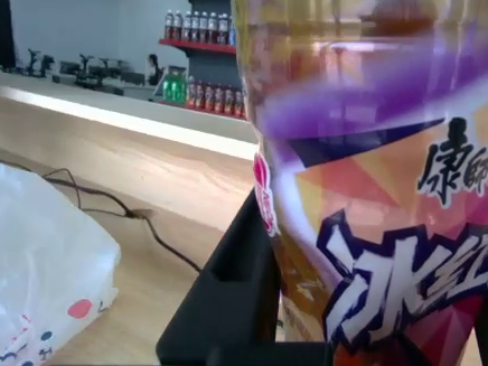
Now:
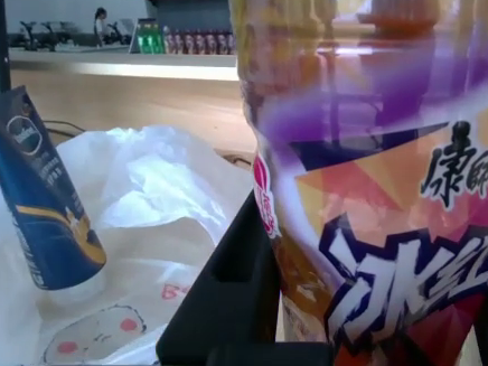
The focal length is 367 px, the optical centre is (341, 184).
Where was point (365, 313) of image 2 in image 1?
moved
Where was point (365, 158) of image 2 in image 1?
moved
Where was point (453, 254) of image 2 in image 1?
on the gripper
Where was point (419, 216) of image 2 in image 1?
moved
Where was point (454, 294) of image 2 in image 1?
on the gripper
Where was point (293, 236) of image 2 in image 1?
on the gripper
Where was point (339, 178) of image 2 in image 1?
moved
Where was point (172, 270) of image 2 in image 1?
out of view
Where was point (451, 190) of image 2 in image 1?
on the gripper
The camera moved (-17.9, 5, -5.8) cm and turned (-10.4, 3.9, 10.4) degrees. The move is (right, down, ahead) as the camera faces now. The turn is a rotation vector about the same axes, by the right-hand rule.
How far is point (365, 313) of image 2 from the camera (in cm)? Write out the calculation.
Match in image 1: it moved, so can't triangulate
Estimated depth ≈ 7.8 cm
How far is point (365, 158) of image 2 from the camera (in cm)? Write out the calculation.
Match in image 1: it moved, so can't triangulate
Estimated depth ≈ 6.3 cm
